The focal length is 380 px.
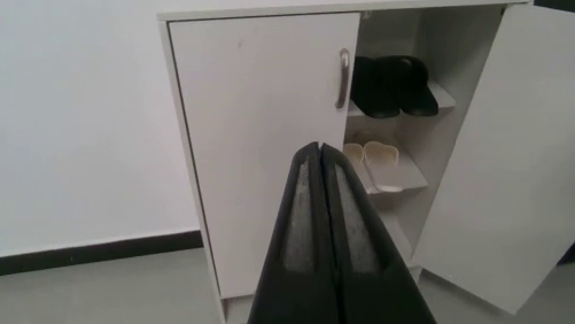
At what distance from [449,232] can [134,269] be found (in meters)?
0.743

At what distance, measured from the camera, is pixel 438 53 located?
67.3cm

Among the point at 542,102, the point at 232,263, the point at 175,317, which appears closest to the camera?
the point at 542,102

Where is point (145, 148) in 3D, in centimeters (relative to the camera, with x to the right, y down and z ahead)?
(-29.7, -2.7, 78.4)

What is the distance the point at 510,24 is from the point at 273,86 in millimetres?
320

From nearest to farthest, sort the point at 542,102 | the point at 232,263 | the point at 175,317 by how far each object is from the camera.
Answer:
the point at 542,102 → the point at 232,263 → the point at 175,317

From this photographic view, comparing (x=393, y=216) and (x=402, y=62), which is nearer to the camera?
(x=402, y=62)

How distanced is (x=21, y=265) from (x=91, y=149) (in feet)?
1.322

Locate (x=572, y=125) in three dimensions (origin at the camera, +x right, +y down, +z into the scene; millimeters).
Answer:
(389, -49, 511)

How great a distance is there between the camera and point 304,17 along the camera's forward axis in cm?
42.3

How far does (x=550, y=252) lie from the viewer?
0.621 m

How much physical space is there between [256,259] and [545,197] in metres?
0.488

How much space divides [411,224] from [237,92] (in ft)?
1.825

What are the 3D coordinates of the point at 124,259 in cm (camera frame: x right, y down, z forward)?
(-42.1, 25.0, 96.2)

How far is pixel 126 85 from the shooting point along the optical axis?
2.274ft

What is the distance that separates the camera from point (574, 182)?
547 millimetres

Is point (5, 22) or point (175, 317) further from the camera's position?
point (175, 317)

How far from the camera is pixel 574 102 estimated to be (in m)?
0.497

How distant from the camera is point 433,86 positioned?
0.673 meters

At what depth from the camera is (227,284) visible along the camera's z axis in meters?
0.717

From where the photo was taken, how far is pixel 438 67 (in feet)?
2.220

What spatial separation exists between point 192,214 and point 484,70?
696mm

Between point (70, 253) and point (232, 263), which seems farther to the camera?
point (70, 253)
